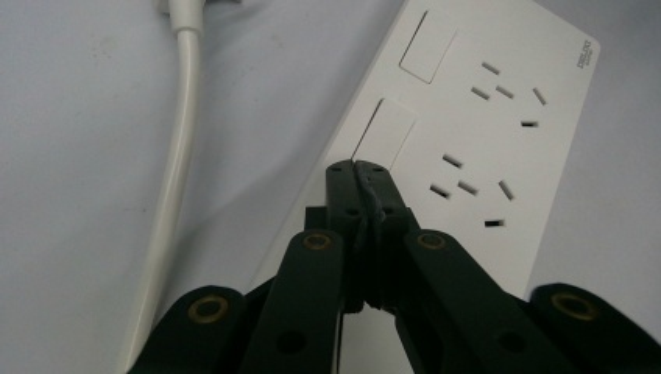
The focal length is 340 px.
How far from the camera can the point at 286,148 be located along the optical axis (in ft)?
0.45

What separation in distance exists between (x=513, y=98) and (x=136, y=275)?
0.16 metres

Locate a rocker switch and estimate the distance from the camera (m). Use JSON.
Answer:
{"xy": [382, 131], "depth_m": 0.120}

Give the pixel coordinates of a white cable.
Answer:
(173, 179)

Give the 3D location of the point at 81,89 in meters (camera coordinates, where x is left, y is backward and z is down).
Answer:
(0.092, -0.124, -0.036)

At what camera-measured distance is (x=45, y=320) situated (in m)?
0.11

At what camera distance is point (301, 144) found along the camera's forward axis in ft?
0.45

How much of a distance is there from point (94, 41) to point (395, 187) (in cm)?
12.8

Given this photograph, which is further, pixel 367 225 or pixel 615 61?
pixel 615 61

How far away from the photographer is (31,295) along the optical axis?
110mm

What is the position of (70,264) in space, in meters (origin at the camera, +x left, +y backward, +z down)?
(0.088, -0.114, 0.026)

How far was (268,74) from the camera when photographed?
5.53 inches

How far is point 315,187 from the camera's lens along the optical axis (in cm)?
9.7

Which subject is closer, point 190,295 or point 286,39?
point 190,295

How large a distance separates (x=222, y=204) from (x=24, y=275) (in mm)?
66

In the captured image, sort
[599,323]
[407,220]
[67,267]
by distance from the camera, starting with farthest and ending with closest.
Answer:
[67,267] → [407,220] → [599,323]

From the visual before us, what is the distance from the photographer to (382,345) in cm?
9.4

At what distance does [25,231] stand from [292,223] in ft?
0.31

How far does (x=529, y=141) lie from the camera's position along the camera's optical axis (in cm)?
13.2
